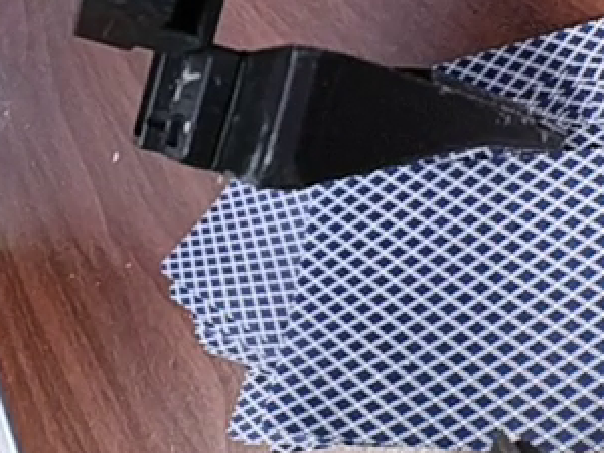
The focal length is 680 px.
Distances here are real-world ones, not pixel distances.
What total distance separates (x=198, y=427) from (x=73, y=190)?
4.24 inches

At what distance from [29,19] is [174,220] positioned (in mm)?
156

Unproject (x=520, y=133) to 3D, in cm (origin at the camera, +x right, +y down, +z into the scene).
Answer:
(4.1, -1.6, 12.3)

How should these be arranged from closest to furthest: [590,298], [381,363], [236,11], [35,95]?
[590,298]
[381,363]
[236,11]
[35,95]

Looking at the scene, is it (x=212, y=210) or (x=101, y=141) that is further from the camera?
(x=101, y=141)

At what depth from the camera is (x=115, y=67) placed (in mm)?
250

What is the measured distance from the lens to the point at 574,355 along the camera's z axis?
0.13 meters

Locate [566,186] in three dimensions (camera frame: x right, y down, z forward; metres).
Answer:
(0.058, -0.007, 0.142)

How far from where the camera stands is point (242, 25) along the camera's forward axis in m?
0.22

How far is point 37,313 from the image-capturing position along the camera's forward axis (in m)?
0.25

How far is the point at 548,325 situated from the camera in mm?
136

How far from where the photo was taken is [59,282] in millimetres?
242

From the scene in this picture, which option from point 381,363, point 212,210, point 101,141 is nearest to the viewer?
point 381,363

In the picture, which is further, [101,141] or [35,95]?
[35,95]

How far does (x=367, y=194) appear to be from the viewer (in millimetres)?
170

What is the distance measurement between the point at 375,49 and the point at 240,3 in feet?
0.19

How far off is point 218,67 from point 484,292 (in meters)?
0.08

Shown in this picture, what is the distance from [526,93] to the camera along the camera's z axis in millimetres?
153

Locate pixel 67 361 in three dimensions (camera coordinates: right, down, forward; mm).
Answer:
(-82, 50, 231)

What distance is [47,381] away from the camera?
235mm

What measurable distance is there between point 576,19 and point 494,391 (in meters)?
0.09

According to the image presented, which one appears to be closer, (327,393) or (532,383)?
(532,383)

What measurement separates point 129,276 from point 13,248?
0.07m
